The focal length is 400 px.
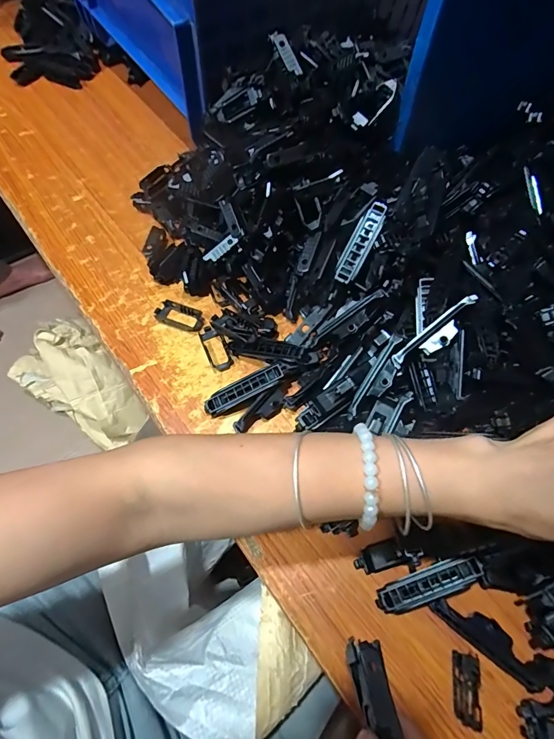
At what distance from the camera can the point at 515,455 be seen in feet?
0.751

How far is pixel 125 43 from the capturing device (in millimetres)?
555

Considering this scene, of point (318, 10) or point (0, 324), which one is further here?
point (0, 324)

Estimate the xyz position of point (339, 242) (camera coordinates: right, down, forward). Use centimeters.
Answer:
(5.6, -11.4, 36.0)

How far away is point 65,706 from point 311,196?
0.443 meters

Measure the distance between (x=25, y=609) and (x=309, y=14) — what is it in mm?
666

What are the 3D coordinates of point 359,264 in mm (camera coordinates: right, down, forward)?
(72, -92, 348)

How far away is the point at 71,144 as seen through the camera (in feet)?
1.744

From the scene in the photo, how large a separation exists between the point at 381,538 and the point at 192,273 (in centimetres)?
30.0

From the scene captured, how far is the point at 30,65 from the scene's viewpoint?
59.2cm

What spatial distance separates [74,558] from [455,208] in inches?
15.10

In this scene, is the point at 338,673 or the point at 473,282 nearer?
the point at 338,673

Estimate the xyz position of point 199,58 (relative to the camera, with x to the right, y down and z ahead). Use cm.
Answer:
(-8.1, -32.4, 41.5)

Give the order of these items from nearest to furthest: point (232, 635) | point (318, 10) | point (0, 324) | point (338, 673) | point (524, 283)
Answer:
point (338, 673)
point (524, 283)
point (232, 635)
point (318, 10)
point (0, 324)

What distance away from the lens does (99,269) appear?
44.0 cm

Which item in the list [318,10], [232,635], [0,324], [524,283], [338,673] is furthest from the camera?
[0,324]

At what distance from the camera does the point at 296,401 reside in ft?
1.172

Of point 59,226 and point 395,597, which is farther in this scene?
point 59,226

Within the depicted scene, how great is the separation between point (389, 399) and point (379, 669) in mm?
187

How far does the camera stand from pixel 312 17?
450mm

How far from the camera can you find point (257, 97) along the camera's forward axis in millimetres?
385

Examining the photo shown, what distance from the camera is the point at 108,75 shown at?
591 mm

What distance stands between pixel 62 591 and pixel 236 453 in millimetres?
283
